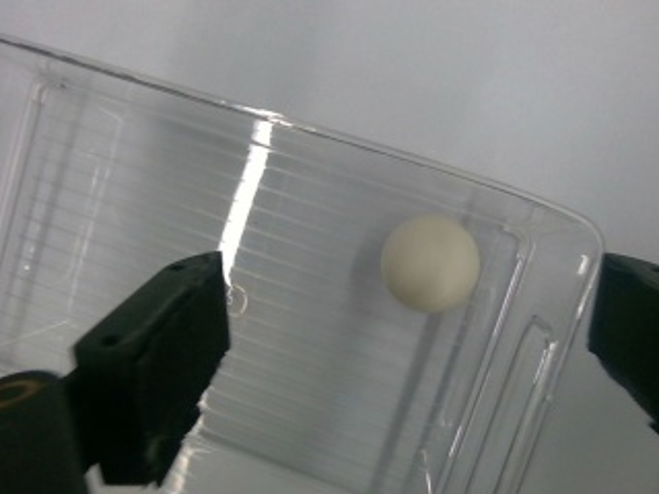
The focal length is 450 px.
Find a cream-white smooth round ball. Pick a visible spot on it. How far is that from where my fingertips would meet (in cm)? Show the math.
Where the fingertips would meet: pixel (408, 276), depth ≈ 11.4 cm
Cream-white smooth round ball: pixel (429, 262), depth ≈ 17.4 cm
Ahead = object depth − fingertip depth = 17.4 − 11.4 = 6.0 cm
Right of the fingertips ≈ 1.3 cm
Down from the fingertips ≈ -0.1 cm
Straight-line distance = √(ahead² + right² + down²) = √(6.0² + 1.3² + (-0.1)²) = 6.1 cm
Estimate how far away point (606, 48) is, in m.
0.204
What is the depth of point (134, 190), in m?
0.225
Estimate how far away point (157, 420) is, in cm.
6.7
